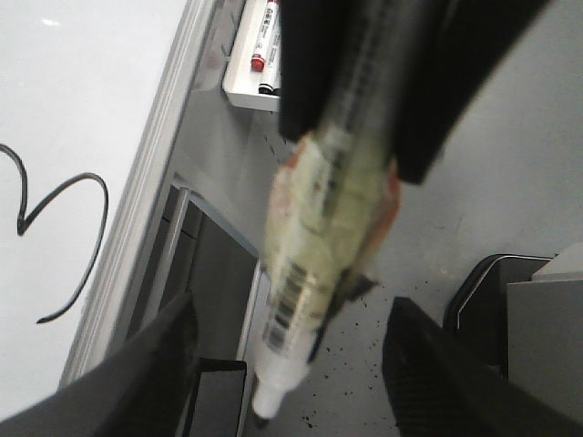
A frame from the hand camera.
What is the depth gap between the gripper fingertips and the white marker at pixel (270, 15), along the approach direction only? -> 0.420m
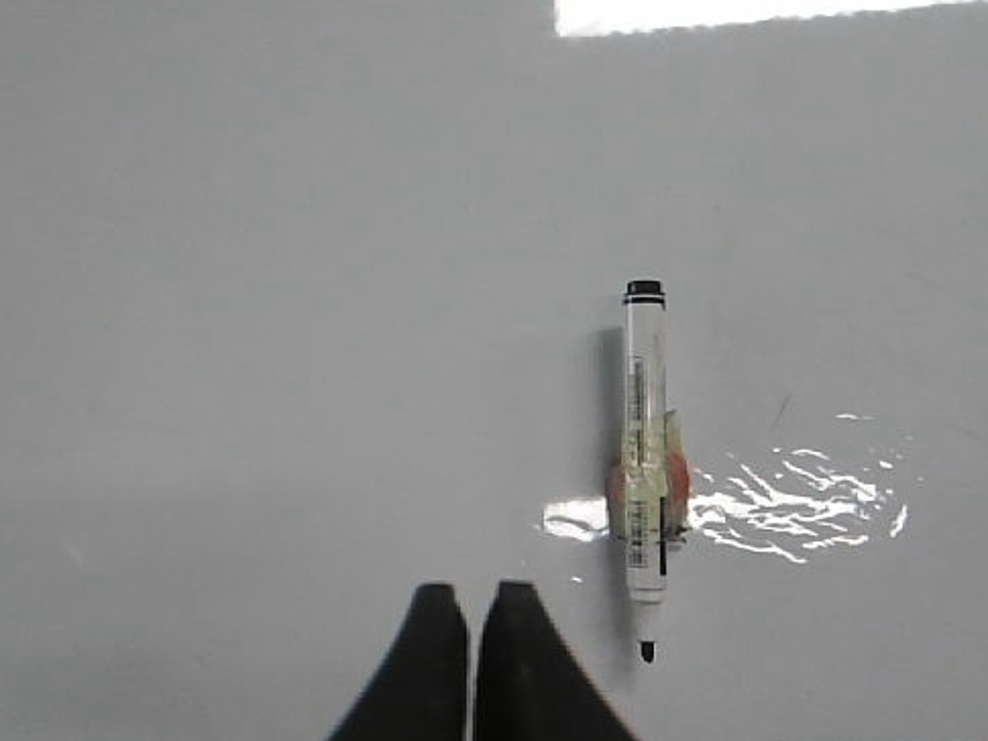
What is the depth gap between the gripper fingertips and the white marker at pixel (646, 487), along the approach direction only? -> 0.221m
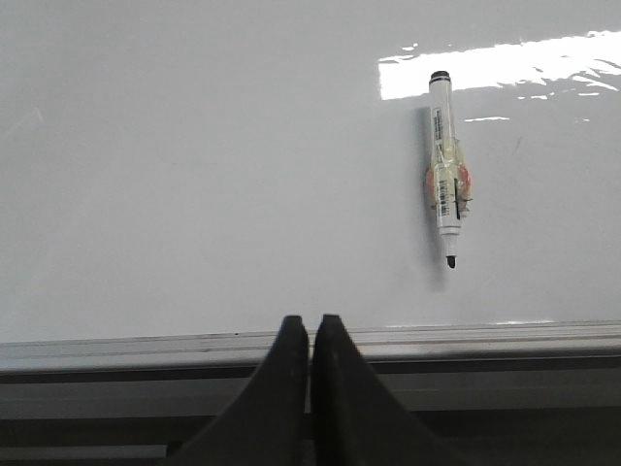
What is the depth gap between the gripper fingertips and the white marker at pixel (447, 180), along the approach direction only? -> 0.204m
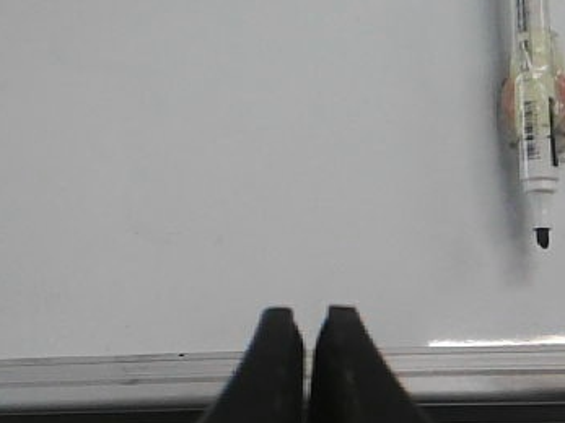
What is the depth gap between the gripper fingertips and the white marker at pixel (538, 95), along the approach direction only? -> 0.206m
